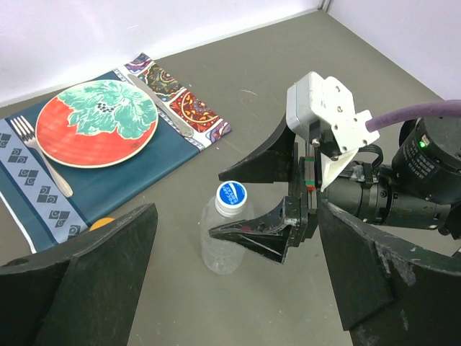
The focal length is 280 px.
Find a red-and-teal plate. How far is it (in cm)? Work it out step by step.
Position in the image: (98, 122)
Endpoints: (37, 123), (156, 123)
Apparent span = 156 - 37 = 119 px
Real span: about 21.6 cm
Distance from the camera = focal length * real span / apparent span = 280 * 21.6 / 119 = 50.8 cm
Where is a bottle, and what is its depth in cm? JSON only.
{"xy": [227, 207], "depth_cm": 26.3}
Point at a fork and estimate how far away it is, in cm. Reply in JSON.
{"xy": [24, 130], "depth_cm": 52.5}
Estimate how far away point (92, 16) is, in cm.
56.1
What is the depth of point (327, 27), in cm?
84.4
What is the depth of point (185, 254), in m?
0.444
